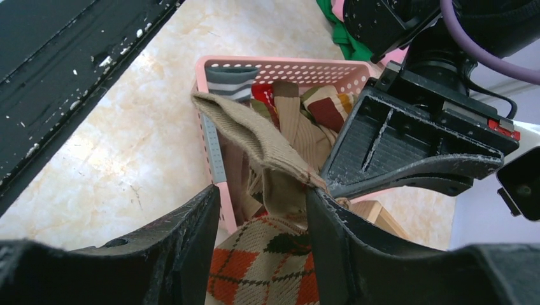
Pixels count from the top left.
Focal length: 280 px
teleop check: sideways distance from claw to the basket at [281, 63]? 0.019 m right.
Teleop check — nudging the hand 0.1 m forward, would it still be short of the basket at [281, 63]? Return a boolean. True
